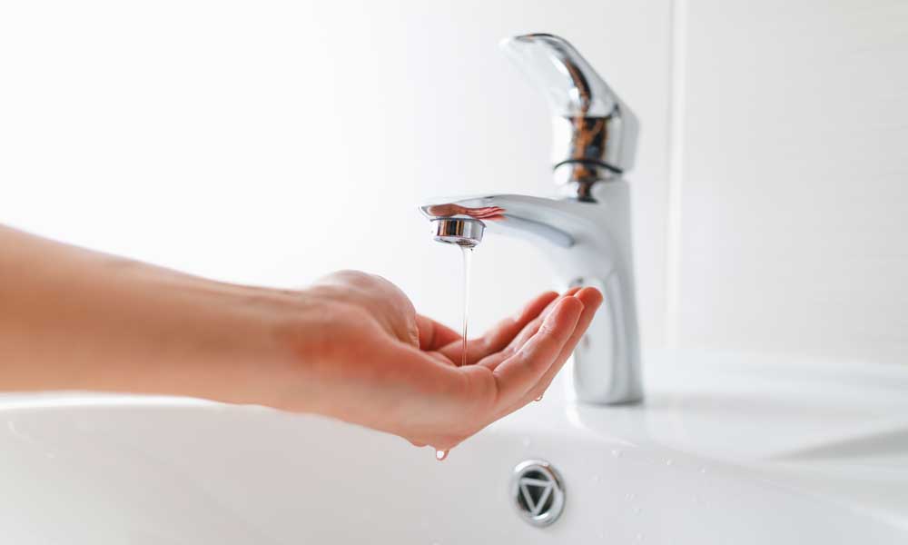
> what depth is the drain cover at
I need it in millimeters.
432 millimeters
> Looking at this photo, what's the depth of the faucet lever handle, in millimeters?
441 millimeters
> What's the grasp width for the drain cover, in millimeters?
29 millimeters
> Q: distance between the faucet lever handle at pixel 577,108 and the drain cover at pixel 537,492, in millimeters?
164 millimeters
